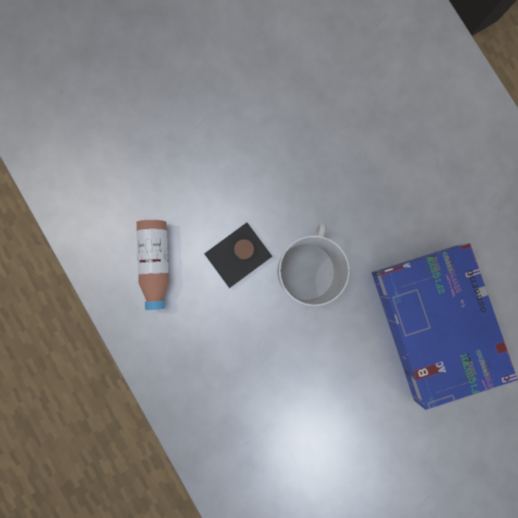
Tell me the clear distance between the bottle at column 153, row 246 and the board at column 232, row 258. about 5.8 centimetres
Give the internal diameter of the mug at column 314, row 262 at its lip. about 9.6 centimetres
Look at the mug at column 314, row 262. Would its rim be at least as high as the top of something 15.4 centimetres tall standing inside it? no
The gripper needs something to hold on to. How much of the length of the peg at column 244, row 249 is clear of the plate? about 1.0 centimetres
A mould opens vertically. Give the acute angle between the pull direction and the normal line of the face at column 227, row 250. about 0°
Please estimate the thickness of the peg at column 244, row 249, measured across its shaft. about 3.2 centimetres
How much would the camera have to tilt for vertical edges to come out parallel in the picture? about 87°
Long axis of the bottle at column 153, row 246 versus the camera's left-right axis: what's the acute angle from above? about 87°
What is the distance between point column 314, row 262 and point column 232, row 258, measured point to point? about 13.8 centimetres
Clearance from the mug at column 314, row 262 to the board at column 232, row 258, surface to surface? about 1.3 centimetres
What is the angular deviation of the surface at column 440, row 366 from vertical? about 90°
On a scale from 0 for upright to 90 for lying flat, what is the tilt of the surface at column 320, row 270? about 90°
